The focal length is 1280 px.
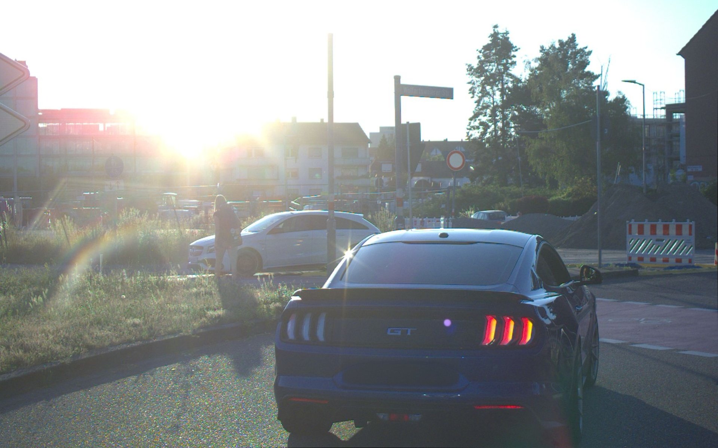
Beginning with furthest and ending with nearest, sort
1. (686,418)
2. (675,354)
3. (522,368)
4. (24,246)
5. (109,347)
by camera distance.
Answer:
(24,246) > (675,354) > (109,347) > (686,418) > (522,368)

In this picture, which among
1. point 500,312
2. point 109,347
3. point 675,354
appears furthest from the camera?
point 675,354

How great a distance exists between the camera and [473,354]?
7.14 m

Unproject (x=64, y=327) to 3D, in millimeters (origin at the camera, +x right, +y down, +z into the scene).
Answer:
(-3255, 1200, 14265)

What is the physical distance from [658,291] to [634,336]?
315 inches

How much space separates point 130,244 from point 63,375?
22.3 meters

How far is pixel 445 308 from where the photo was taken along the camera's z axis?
7403mm

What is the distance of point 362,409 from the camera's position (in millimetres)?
7144

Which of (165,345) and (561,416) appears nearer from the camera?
(561,416)

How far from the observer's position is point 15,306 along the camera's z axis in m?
17.7

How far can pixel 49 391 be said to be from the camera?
419 inches

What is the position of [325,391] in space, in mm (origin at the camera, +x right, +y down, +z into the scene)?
(-174, 955, 7148)

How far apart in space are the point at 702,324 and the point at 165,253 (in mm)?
19055

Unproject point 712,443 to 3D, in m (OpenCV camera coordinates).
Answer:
(2.46, 1.54, 8.84)

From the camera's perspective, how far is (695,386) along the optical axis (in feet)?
37.9

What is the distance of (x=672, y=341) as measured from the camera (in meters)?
15.3

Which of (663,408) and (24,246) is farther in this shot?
(24,246)

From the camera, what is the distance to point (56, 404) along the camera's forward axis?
34.2ft

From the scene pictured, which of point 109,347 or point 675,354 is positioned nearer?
point 109,347

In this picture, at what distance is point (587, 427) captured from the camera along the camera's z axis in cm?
809

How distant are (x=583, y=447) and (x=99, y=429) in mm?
3660

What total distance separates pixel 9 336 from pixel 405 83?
9.52 metres

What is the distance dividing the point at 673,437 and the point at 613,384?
103 inches
